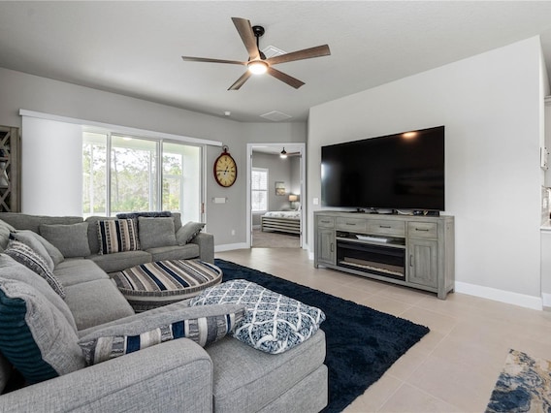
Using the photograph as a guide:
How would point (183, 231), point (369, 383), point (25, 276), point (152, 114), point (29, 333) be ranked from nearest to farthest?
1. point (29, 333)
2. point (25, 276)
3. point (369, 383)
4. point (183, 231)
5. point (152, 114)

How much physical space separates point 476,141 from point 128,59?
411 cm

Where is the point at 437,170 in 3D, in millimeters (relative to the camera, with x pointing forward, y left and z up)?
(3285, -1843, 417)

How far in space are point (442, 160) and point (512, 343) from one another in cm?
188

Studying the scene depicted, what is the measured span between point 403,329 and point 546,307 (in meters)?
1.69

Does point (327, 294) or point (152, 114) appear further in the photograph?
point (152, 114)

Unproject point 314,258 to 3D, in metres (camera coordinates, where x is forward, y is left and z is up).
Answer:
(4.45, -0.61, -0.81)

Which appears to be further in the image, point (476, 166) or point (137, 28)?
point (476, 166)

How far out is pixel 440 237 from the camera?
310cm

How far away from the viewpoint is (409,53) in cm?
320

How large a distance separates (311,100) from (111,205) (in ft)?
12.0

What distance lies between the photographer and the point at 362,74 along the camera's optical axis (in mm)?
3727

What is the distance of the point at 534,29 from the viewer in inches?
109

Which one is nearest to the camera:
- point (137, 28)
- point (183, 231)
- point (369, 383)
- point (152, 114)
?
point (369, 383)

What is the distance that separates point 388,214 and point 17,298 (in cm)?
352

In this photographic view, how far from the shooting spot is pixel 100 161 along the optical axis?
14.5 ft

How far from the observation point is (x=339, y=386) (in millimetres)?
1675

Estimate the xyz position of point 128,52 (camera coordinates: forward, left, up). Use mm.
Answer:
(3152, 1641, 1715)

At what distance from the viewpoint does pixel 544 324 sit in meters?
2.53

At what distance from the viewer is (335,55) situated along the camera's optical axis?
325 centimetres

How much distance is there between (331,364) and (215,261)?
10.5 feet

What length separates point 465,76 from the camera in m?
3.32

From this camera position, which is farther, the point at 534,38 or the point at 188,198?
the point at 188,198
